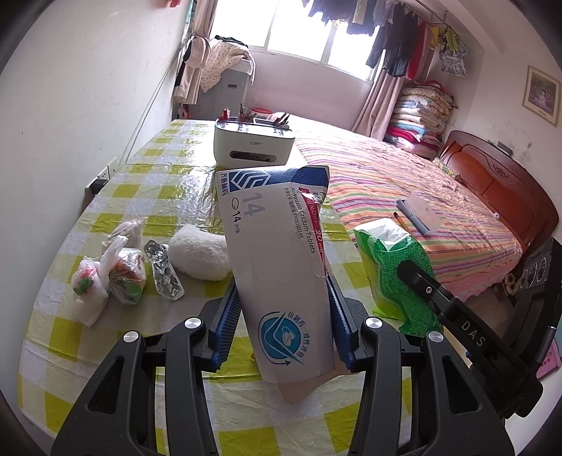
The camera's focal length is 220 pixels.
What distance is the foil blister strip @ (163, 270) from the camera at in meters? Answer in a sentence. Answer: The foil blister strip @ (163, 270) appears at a camera distance of 0.252 m.
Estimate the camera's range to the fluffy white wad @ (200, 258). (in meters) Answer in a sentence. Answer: The camera sees the fluffy white wad @ (200, 258) at a depth of 0.254 m.
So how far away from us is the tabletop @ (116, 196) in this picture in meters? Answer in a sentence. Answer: Measured from the camera, the tabletop @ (116, 196) is 0.355 m away.
